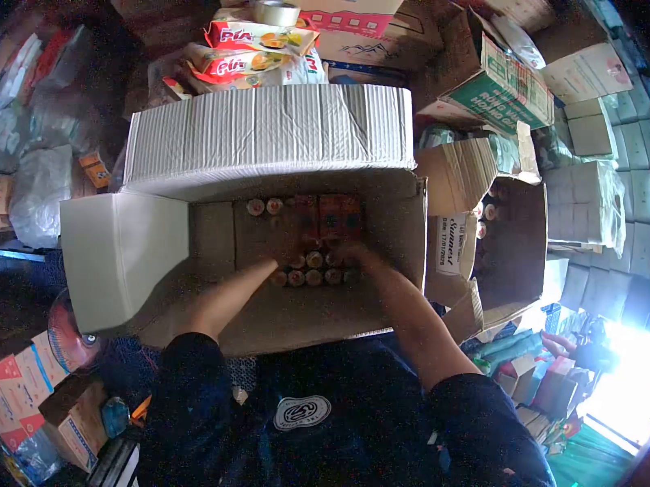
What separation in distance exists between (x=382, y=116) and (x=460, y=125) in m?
0.684

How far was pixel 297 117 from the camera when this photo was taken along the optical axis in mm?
330

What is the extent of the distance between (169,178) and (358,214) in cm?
43.5

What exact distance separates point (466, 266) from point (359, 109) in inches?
14.44

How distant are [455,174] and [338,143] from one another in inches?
9.97

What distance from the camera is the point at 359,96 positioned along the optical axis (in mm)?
330

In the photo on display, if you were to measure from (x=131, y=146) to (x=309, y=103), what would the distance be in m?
0.298

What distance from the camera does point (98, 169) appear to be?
968mm

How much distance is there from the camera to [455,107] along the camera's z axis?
0.672 m

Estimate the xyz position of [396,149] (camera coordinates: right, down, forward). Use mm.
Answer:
(113, -148, 363)

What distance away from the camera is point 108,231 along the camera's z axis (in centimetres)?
28.6

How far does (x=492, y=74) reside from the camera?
0.450 meters

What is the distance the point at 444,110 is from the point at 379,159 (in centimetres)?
59.8

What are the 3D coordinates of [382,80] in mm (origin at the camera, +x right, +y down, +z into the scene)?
(210, -578, 734)

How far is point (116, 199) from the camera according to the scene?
291mm

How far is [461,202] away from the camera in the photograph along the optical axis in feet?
1.463

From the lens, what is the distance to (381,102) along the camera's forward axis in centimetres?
33.4

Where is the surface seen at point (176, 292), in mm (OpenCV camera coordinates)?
(-293, 96, 424)
